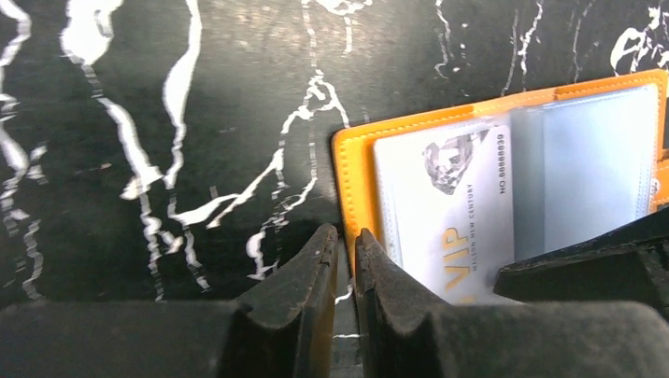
1. Check the photo: how much farther is point x=580, y=42 than point x=388, y=260?
65 millimeters.
2. Check the photo: how much farther is point x=649, y=95 than point x=144, y=289?
28 millimeters.
3. Check the photo: how much farther is point x=649, y=137 than point x=290, y=211?
23 millimeters.
